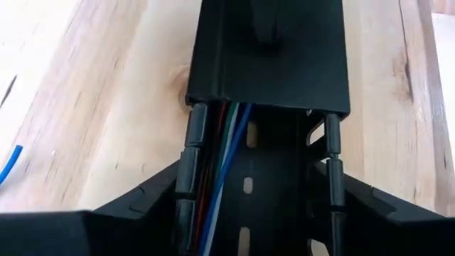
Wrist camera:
The lateral shift required before the jaws line up with the flat cover at (269,64) is 0.003 meters right.
